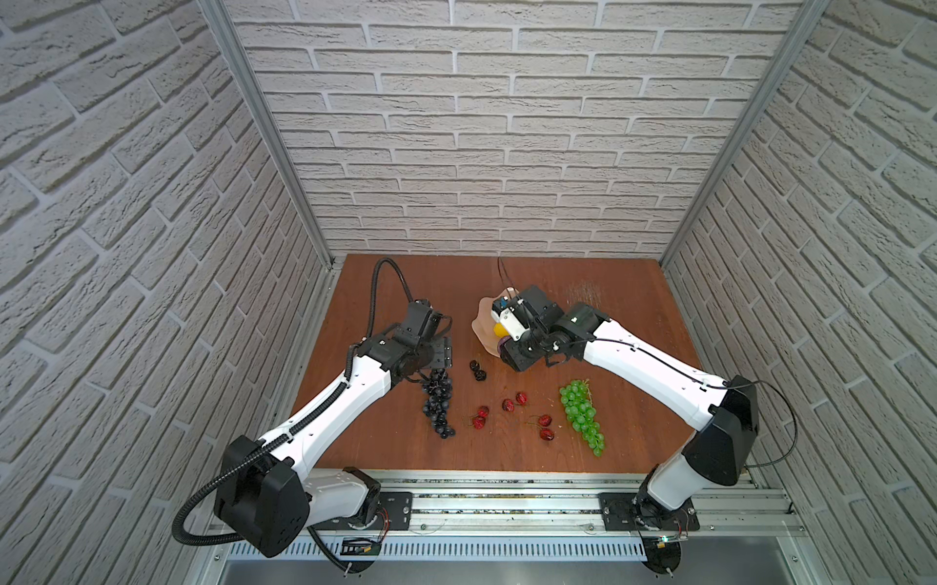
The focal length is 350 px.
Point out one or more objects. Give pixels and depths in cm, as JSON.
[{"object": "green grape bunch", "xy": [577, 397], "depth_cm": 88.4}, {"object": "black cherry pair", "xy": [480, 375], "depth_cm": 94.4}]
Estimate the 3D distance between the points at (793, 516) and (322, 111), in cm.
144.1
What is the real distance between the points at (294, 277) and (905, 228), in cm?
133.2
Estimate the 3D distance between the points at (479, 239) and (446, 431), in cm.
65.1
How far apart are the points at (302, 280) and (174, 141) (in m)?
0.54
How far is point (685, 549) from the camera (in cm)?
72.0
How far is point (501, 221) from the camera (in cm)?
117.3
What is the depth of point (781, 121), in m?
0.81
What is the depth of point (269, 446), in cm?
41.5
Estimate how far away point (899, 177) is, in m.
0.57
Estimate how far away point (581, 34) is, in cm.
76.6
